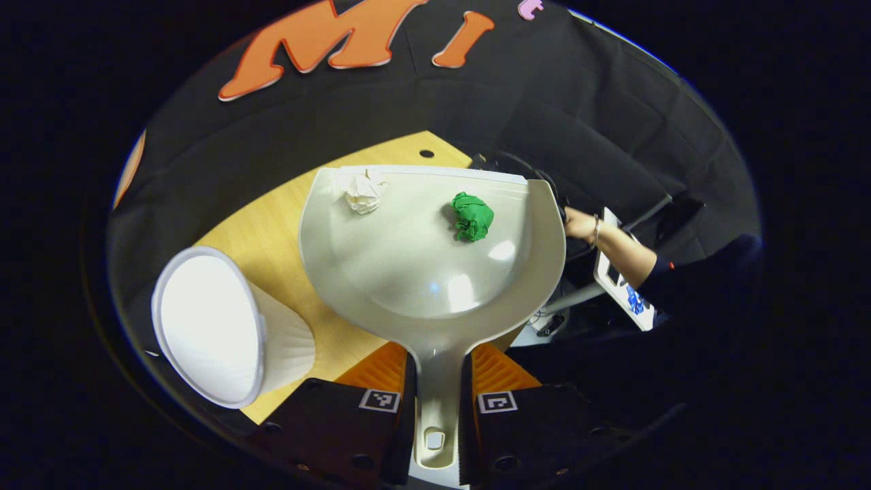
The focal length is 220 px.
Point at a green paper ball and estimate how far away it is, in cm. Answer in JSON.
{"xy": [472, 216], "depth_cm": 16.4}
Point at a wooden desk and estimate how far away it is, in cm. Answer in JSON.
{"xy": [272, 224], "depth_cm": 46.0}
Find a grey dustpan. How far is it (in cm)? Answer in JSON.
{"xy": [422, 279], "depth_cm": 16.6}
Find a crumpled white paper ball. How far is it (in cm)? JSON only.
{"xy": [364, 191], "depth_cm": 16.2}
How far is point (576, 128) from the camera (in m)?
0.574
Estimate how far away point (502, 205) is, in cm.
18.0
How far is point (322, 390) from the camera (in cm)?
6.2
